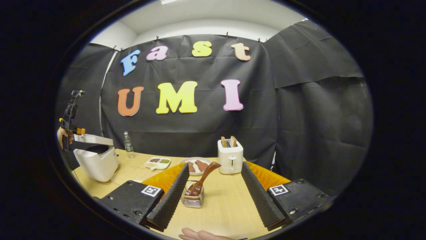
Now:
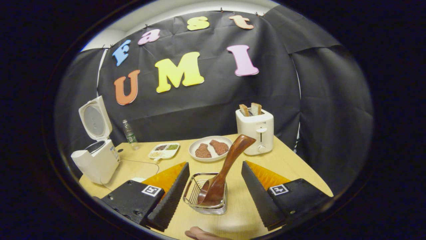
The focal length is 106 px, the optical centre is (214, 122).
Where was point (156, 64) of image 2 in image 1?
[159, 86]
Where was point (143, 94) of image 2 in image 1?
[143, 111]
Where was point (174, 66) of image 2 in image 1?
[174, 92]
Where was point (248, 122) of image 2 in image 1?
[224, 152]
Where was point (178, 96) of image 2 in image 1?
[173, 120]
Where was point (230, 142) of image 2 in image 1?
[209, 163]
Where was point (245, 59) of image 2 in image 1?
[234, 94]
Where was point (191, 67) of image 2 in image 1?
[188, 96]
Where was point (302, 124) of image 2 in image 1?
[277, 152]
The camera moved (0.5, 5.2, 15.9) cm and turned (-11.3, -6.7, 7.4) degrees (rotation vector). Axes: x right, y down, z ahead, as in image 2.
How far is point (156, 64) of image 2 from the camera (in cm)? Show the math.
In image 1: (159, 86)
Lens distortion: too large to triangulate
Estimated depth ≈ 60.8 cm
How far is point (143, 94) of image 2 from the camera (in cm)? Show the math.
In image 1: (143, 111)
Lens distortion: too large to triangulate
Estimated depth ≈ 64.7 cm
